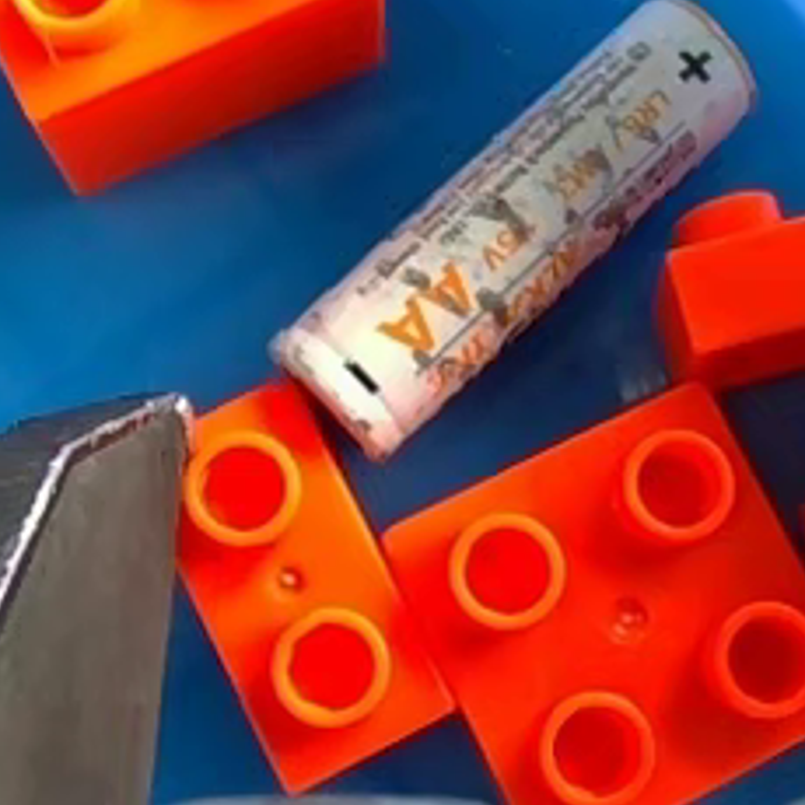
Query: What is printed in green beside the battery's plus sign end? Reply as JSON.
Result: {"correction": "The printing there isn't green; it's orange and dark lettering."}
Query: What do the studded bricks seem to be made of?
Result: Plastic
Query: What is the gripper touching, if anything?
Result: Seemingly the edge of a two-stud brick
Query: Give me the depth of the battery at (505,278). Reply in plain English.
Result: The z-distance from the camera to the battery at (505,278) is 0.113 m.
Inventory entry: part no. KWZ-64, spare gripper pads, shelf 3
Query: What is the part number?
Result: KWZ-64
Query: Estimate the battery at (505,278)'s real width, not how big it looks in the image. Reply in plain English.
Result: The battery at (505,278) is roughly 0.013 m across.
